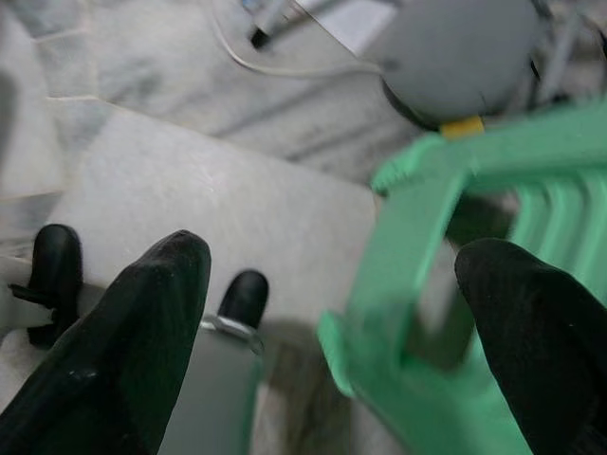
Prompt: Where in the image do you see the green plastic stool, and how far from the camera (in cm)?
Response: (427, 238), 40.2cm

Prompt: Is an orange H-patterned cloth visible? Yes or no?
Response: no

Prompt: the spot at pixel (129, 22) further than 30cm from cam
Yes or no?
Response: yes

